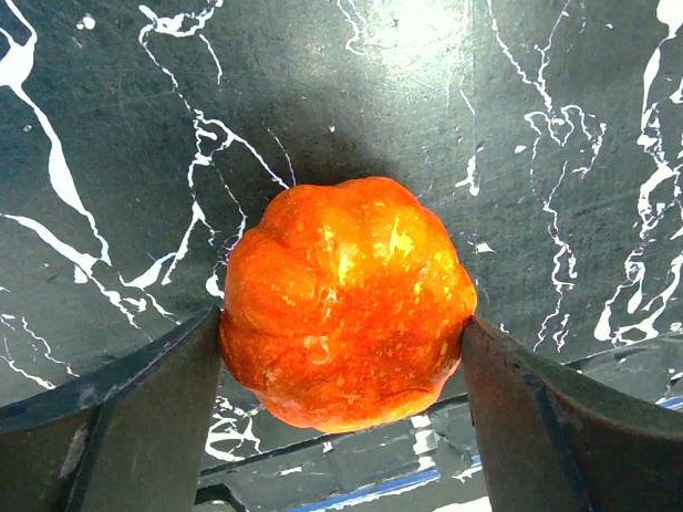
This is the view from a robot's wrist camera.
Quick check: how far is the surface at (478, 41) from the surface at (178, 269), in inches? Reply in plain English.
The distance from the surface at (478, 41) to the surface at (178, 269) is 4.9 inches.
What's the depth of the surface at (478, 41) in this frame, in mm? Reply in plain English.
From where the picture was taken, the surface at (478, 41) is about 142 millimeters away.
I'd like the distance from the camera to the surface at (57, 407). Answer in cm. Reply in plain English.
The surface at (57, 407) is at a depth of 7.6 centimeters.
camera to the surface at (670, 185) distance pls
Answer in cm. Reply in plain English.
Along the camera's viewing axis, the surface at (670, 185) is 19.1 centimeters out.
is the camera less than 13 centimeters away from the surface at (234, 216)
No.
